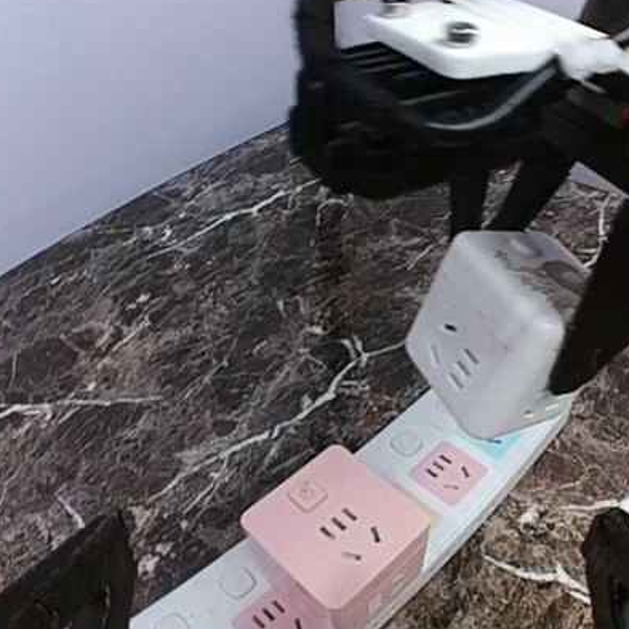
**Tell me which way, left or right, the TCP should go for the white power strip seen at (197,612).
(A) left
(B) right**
A

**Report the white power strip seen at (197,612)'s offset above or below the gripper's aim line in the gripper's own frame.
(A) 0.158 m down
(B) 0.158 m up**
A

